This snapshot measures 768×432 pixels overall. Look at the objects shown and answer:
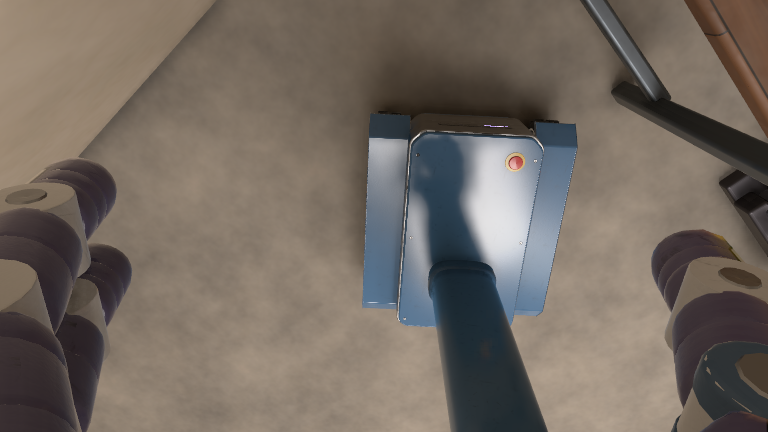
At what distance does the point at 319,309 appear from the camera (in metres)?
1.719

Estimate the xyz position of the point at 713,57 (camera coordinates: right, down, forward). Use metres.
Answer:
(0.882, -0.424, 1.359)

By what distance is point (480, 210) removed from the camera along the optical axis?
1263 millimetres

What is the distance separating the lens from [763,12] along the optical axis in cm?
55.3

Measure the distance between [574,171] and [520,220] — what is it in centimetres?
34.7

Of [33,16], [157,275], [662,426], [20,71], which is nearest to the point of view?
[33,16]

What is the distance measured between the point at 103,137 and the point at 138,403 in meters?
1.036

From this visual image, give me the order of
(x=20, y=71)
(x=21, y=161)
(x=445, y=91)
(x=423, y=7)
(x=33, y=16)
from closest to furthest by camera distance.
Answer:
(x=33, y=16)
(x=20, y=71)
(x=21, y=161)
(x=423, y=7)
(x=445, y=91)

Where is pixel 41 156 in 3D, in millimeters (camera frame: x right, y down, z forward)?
(-788, -137, 1169)

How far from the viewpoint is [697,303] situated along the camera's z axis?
99mm

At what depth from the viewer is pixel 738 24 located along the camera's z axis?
1.832ft

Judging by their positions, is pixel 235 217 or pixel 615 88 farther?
pixel 235 217

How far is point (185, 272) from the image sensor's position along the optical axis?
166.2cm

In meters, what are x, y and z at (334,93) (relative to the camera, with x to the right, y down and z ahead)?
(-0.137, -0.340, 1.409)

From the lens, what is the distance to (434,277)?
4.248 ft

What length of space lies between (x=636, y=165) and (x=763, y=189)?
36.2cm

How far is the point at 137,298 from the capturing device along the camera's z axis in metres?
1.707

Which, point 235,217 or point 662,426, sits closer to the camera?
point 235,217

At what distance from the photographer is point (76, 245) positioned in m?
0.094

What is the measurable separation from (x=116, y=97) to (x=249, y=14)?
1.311 feet

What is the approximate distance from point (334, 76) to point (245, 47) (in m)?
0.247

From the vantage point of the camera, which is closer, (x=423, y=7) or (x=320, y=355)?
(x=423, y=7)

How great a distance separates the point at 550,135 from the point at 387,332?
874mm
